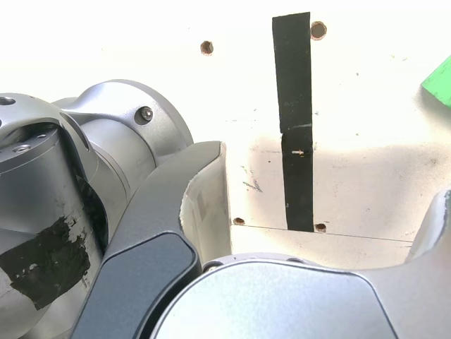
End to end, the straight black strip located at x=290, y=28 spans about 147mm.
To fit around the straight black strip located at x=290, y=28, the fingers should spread 19mm.
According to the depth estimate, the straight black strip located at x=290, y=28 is 148mm from the camera.
